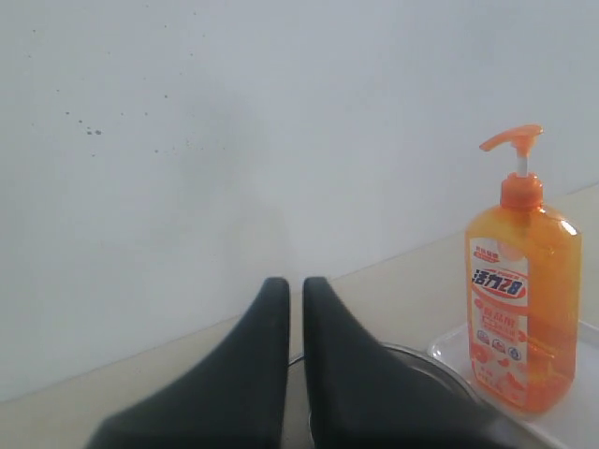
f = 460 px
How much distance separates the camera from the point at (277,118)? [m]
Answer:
0.642 meters.
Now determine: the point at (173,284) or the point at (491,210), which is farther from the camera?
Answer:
The point at (173,284).
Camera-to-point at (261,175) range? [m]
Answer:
0.660 meters.
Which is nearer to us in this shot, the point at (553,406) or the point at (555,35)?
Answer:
The point at (553,406).
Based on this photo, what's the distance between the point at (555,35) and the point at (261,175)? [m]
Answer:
0.567 meters.
